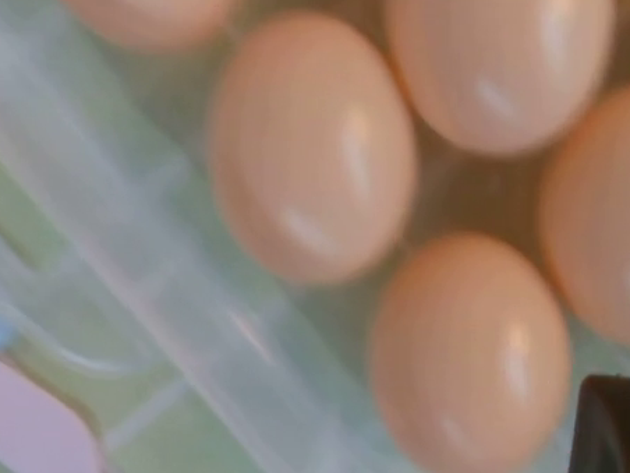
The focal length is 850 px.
Prompt: what is distance of the box wall at <181, 288> to the camera
I need it in mm.
Response: Roughly 222 mm.

Prompt: Which is nearer to us in this shot, the spot at <452, 401> or the spot at <67, 193>?
Response: It looks like the spot at <452, 401> is nearer.

Prompt: need distance the box wall at <181, 288> to the spot at <261, 290>
I need it in mm.
Response: Roughly 21 mm in a straight line.

Prompt: Let me know the depth of the spot at <261, 290>. I need it in mm.
Response: The spot at <261, 290> sits about 220 mm away.

Prompt: Taking 400 mm as the threshold, is the spot at <527, 163> beyond it from the camera?
Response: no

Prompt: Going by depth from the camera, is the spot at <165, 151> the nearer one relative to the spot at <581, 254>?
Response: no

Prompt: depth of the spot at <191, 52>
I need it in mm.
Response: Depth: 210 mm.

